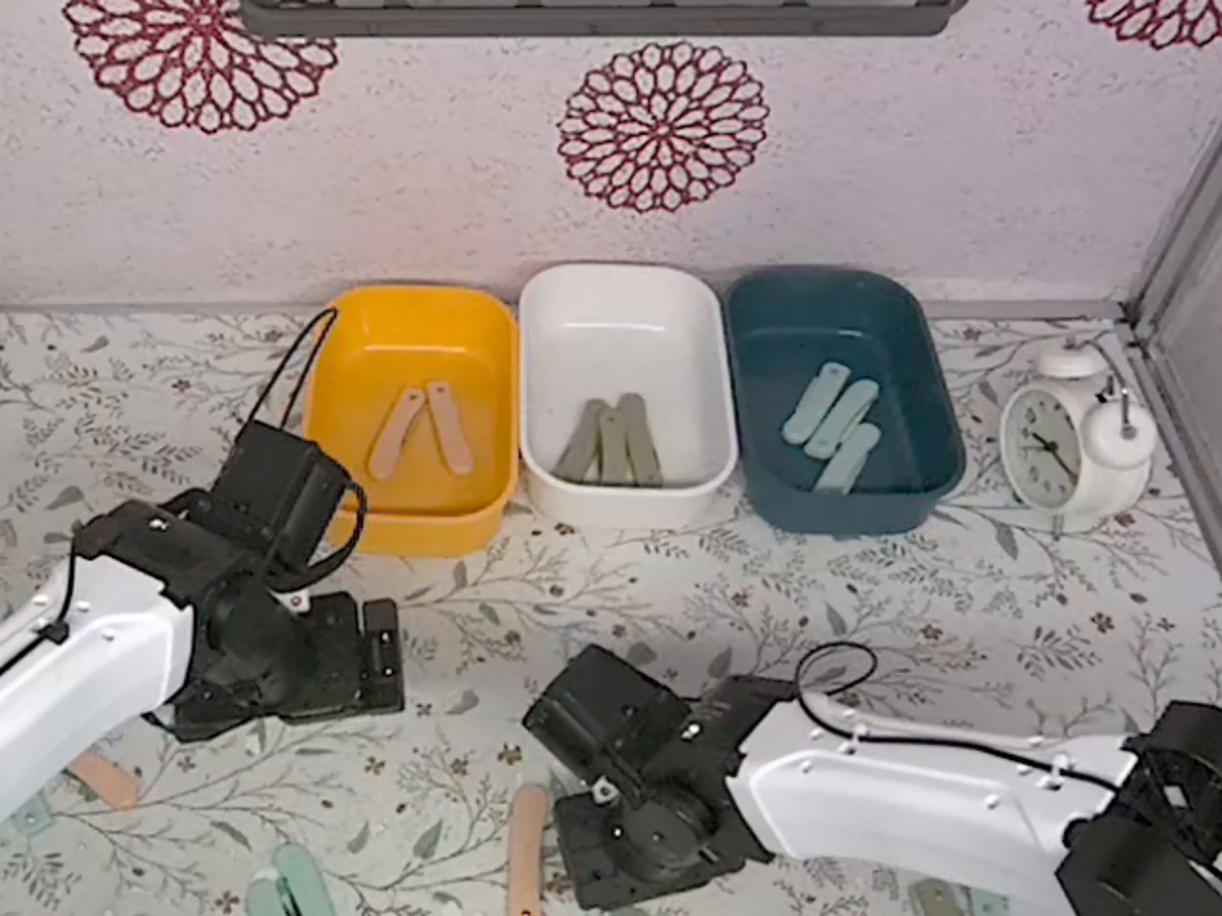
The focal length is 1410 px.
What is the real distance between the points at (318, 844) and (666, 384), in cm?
48.7
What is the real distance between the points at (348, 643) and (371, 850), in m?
0.21
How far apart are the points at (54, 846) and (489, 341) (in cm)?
50.8
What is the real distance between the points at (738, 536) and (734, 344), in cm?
15.4
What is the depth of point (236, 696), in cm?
75.1
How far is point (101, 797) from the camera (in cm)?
95.2
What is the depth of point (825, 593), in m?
1.06
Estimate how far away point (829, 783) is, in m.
0.60
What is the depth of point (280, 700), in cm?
77.0
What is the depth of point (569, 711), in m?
0.75
